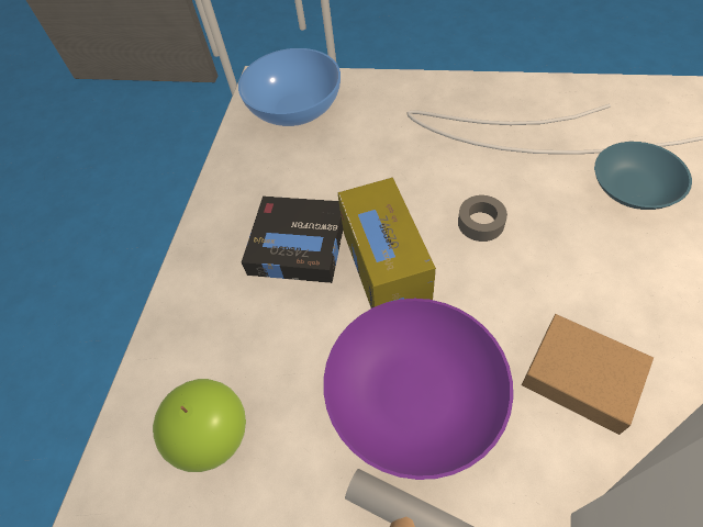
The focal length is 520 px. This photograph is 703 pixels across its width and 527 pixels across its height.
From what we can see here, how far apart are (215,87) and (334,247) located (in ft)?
5.531

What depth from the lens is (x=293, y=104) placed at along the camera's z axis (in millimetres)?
746

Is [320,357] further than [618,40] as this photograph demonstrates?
No

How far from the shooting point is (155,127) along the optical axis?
192.4 centimetres

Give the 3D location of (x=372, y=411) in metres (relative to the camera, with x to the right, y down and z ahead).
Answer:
(0.020, 0.139, 0.489)

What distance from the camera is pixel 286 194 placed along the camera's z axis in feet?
2.152

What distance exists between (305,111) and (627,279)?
1.406 feet

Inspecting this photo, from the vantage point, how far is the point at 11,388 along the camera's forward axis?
1.382 metres

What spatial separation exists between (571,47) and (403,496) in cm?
202.3

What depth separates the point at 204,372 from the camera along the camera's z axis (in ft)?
1.738

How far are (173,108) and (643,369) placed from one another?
1.913 meters

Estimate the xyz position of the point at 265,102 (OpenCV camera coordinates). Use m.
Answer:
(-0.124, -0.232, 0.747)

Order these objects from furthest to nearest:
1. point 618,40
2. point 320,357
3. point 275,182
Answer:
1. point 618,40
2. point 275,182
3. point 320,357

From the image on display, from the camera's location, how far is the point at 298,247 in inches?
22.56

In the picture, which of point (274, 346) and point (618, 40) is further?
point (618, 40)

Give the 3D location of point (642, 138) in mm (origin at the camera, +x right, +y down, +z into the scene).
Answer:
(369, -158, 658)

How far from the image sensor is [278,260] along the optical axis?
22.26 inches

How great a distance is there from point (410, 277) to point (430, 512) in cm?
20.1

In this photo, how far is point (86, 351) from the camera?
4.673 ft

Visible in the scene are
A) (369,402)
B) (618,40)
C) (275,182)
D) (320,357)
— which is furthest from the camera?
(618,40)

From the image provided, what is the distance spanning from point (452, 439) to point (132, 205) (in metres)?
1.532

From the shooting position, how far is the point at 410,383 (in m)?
0.501

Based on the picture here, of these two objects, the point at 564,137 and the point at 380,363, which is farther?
the point at 564,137
